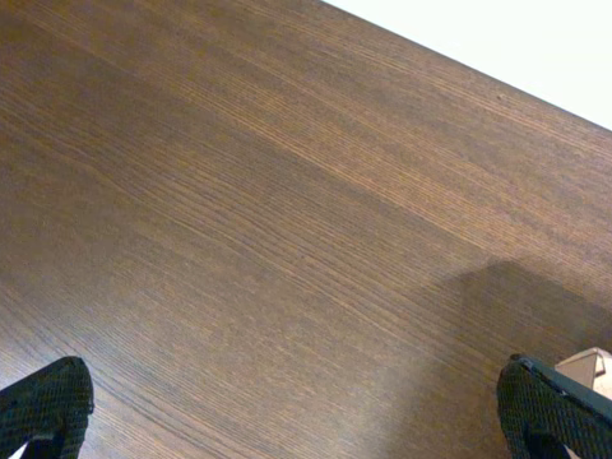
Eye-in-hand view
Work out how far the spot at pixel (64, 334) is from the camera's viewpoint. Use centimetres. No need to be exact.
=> 37 centimetres
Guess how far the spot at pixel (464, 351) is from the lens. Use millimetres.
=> 358 millimetres
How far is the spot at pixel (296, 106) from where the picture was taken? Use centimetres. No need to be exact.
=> 39 centimetres
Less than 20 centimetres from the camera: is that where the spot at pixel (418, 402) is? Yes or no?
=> no
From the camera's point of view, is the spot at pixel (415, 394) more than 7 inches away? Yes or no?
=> yes
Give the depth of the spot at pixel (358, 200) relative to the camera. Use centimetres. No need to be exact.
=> 38 centimetres
